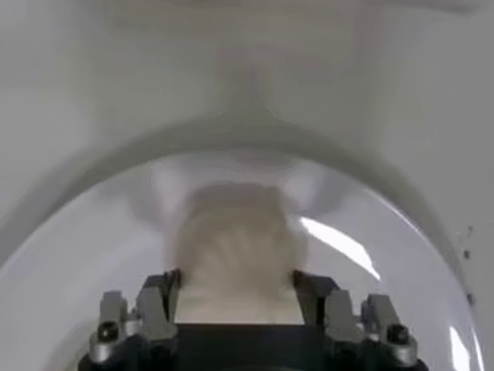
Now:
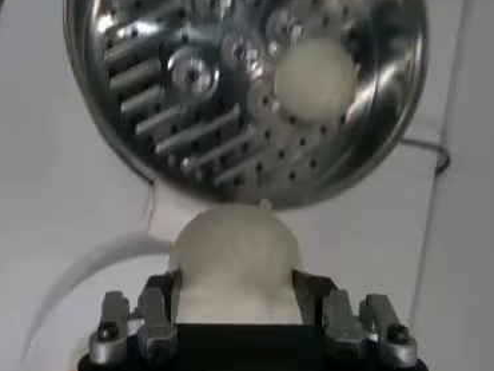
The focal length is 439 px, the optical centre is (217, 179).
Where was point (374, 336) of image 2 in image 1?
on the gripper
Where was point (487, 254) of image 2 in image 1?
out of view
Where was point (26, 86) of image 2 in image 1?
out of view
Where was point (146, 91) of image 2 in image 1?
out of view
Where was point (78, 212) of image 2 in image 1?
[2, 108]
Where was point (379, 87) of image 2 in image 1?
out of view
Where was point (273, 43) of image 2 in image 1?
out of view
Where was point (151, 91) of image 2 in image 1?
out of view
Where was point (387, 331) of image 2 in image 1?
on the gripper
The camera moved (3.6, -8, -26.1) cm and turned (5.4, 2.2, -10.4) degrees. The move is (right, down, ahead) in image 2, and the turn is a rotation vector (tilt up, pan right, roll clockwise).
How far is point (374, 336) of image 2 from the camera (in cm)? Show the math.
Match in image 1: it moves with the camera, so can't triangulate
Estimated depth ≈ 16.1 cm
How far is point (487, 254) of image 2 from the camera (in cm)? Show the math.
Match in image 1: out of view, so can't triangulate
Estimated depth ≈ 50.1 cm
